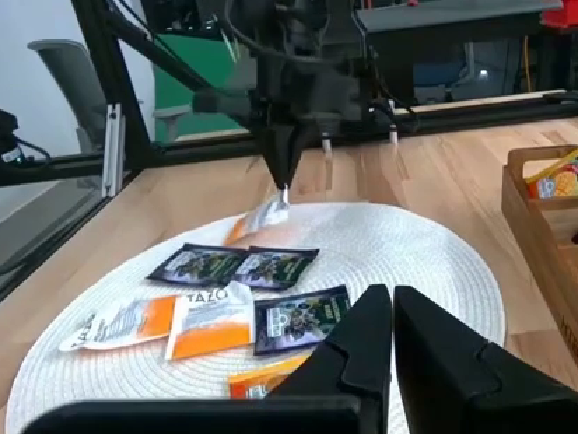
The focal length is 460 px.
**Question:** Which of the point at (49, 52) and the point at (88, 399) is at the greater distance from the camera?
**Answer:** The point at (49, 52)

**Question:** Which of the point at (305, 258) and the point at (172, 249) is at the greater distance from the camera?
**Answer:** The point at (172, 249)

**Question:** Which of the point at (343, 240) and the point at (261, 7) is at the greater distance from the camera?
**Answer:** The point at (343, 240)

**Question:** What distance is the point at (309, 382) from the camera at?
**Answer:** Approx. 6.1 cm

